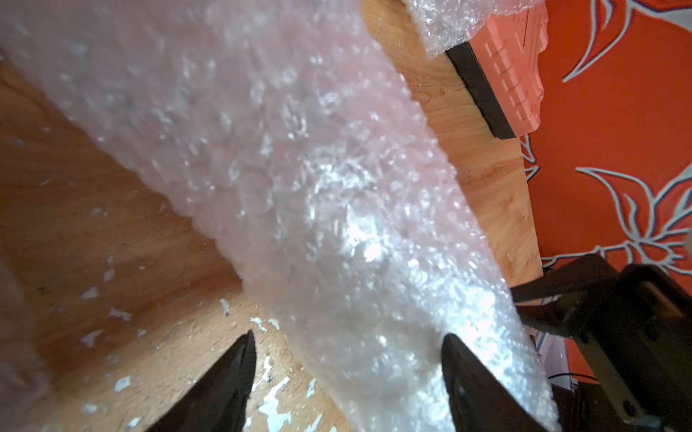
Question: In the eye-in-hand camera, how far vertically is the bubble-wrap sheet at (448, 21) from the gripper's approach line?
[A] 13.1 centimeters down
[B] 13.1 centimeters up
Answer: B

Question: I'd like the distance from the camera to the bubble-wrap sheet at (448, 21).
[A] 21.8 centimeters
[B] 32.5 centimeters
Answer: A

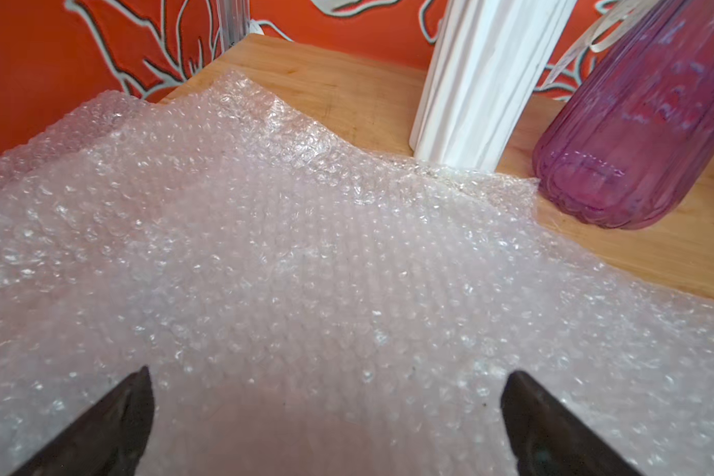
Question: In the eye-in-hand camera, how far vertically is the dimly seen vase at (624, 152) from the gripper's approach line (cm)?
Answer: 0.3 centimeters up

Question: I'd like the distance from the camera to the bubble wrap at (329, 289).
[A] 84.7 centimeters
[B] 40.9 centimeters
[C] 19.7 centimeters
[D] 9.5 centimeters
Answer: C

